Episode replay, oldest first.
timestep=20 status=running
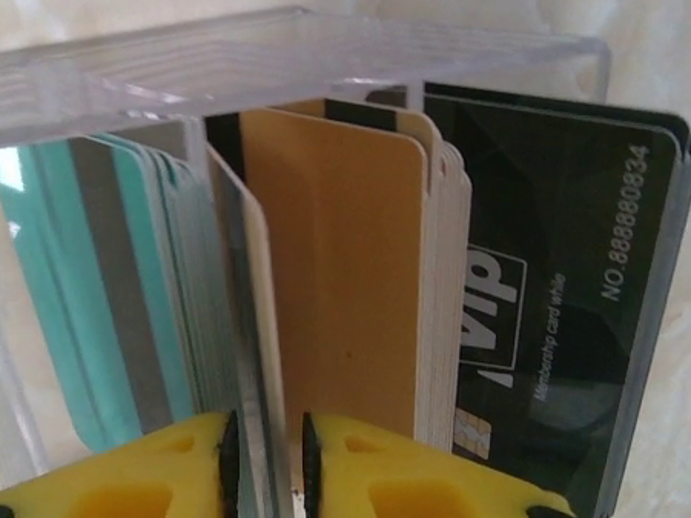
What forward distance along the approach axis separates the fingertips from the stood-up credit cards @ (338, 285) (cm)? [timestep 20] Approximately 1.3 cm.
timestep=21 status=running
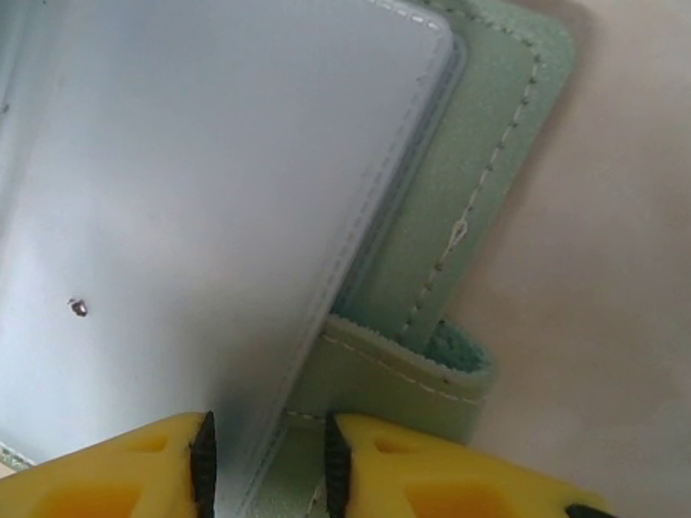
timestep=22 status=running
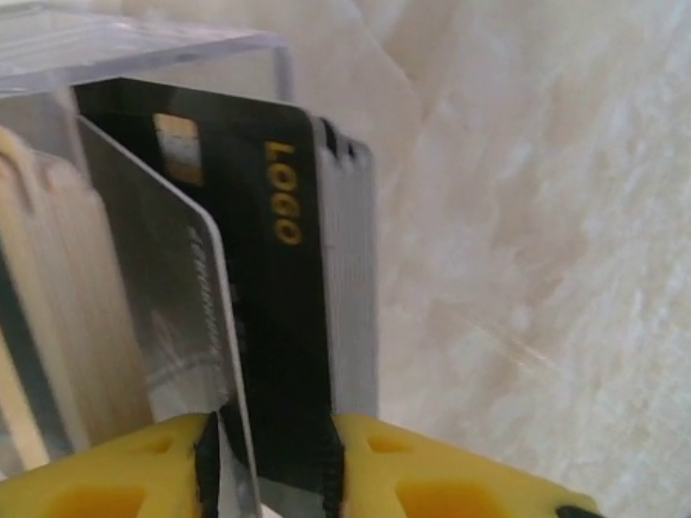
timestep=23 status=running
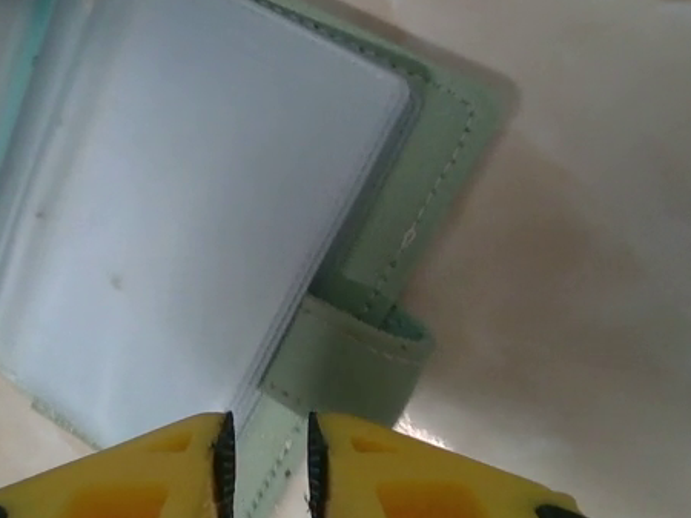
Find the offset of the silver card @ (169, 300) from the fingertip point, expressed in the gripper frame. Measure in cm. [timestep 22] It needs 1.6 cm to the left, 1.9 cm up and 1.1 cm forward.
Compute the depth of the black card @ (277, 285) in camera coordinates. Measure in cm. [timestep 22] Around 8.7 cm.
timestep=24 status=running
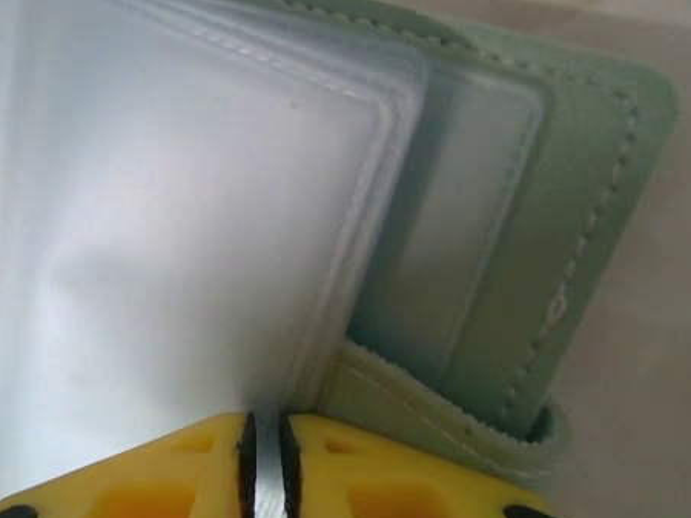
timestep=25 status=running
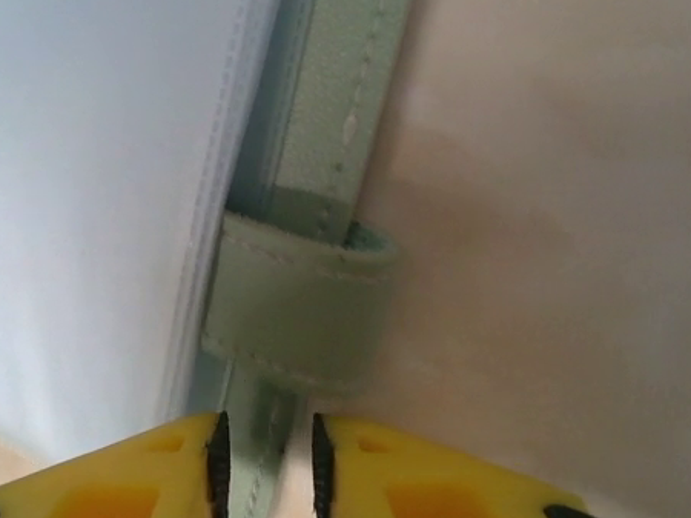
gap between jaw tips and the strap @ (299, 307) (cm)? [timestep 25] Around 2.4 cm to the strap @ (299, 307).
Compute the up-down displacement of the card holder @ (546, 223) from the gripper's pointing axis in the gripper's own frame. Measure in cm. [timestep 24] Around 4.0 cm up, I think.
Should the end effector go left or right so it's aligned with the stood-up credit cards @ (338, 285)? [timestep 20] My answer: right.
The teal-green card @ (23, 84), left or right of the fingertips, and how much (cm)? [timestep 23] Looks like 5.1 cm to the left.
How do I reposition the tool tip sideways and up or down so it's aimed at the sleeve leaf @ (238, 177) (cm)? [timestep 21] Move the gripper 0.5 cm to the left and 4.0 cm up.
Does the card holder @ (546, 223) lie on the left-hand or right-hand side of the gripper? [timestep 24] The card holder @ (546, 223)? right.
